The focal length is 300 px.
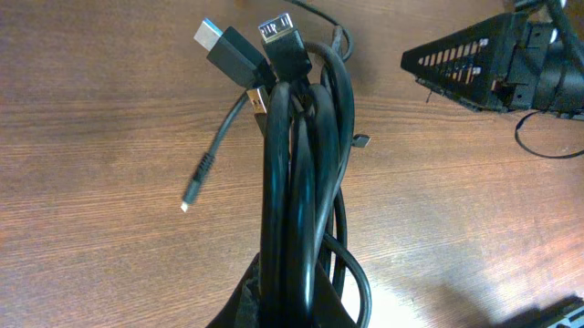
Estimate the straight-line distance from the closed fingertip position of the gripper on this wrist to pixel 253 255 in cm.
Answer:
22.0

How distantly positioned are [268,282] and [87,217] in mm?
254

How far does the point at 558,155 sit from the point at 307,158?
0.710 meters

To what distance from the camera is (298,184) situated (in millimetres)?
72

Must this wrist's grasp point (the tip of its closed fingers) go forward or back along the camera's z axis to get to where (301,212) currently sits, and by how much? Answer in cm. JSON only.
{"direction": "back", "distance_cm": 2.5}

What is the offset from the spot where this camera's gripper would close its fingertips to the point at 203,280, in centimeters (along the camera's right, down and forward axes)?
(-8.4, 7.7, 18.6)

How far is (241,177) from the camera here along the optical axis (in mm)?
313

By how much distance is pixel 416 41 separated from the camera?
1.504ft

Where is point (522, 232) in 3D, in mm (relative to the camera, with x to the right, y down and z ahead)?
(379, 112, 483)

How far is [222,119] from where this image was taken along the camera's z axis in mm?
315

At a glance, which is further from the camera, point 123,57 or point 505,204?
point 505,204

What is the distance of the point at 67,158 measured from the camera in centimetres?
25.4

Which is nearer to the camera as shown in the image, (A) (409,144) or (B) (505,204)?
(A) (409,144)

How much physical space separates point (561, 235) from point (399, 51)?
0.448m

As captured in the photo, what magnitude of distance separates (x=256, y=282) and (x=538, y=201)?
629 millimetres

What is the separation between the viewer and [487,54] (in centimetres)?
22.6

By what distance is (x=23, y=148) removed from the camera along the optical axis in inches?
9.59

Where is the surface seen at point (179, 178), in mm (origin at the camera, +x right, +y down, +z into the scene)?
(-110, 13, 288)

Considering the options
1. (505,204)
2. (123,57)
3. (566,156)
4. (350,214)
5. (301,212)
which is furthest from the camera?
(566,156)

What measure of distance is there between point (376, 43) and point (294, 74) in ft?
1.139

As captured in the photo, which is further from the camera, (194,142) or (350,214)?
(350,214)

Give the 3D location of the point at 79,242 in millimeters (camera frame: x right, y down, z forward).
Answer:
(-180, 66, 248)

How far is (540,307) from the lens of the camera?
0.470 metres

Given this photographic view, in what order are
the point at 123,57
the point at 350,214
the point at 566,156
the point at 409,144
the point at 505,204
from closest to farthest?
the point at 123,57, the point at 350,214, the point at 409,144, the point at 505,204, the point at 566,156

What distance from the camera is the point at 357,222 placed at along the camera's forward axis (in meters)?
0.360

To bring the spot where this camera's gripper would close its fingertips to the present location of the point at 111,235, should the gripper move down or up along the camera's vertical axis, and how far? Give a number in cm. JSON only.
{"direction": "down", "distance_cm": 2.8}

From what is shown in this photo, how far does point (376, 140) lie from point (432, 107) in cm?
12.8
